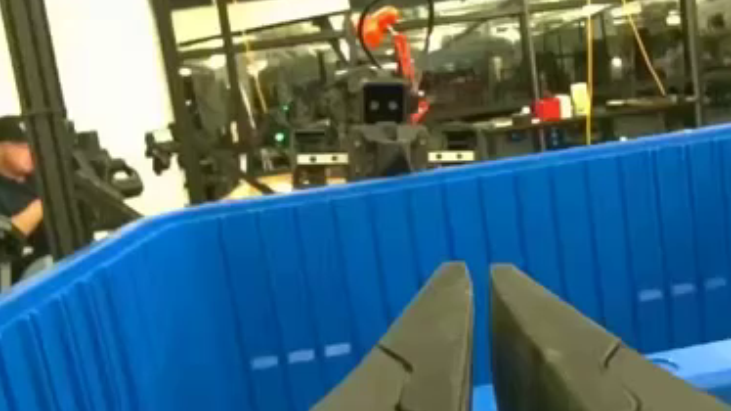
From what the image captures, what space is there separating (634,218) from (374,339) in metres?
0.255

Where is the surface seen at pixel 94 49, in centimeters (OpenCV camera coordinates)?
(-167.9, -97.7, 413.7)

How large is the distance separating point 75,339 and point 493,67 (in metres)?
4.934

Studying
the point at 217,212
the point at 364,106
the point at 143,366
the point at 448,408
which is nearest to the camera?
the point at 448,408

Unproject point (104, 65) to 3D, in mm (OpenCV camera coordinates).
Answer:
(-1624, -883, 4153)

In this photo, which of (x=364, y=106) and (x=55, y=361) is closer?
(x=55, y=361)

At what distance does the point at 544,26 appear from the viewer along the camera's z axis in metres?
4.919

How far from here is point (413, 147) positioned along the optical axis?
58.3cm

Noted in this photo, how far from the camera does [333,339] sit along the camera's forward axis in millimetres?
560

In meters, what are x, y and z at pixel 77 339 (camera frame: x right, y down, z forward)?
(-0.153, 0.071, 0.361)

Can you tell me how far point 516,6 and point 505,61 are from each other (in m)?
0.445

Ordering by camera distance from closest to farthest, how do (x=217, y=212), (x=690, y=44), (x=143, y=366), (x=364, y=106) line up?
1. (x=143, y=366)
2. (x=217, y=212)
3. (x=364, y=106)
4. (x=690, y=44)

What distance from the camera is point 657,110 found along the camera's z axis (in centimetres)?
460.9

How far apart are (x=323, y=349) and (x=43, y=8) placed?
18.50 inches

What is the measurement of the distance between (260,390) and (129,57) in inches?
159.79

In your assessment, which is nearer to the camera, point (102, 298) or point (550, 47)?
point (102, 298)

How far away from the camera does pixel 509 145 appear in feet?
15.418

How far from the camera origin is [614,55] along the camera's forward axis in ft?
15.945

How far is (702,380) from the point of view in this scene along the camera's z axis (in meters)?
0.133

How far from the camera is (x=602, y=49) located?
4.872 metres

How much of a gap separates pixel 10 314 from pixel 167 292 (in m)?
0.176

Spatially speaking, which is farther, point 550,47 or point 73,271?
point 550,47

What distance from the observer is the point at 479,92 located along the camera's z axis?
16.514ft
